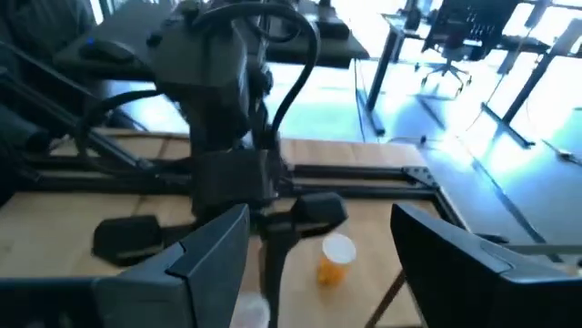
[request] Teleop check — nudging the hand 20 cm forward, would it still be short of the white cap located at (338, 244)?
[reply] Yes
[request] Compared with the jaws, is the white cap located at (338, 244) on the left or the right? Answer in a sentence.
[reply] The lateral correction needed for the white cap located at (338, 244) is to the right.
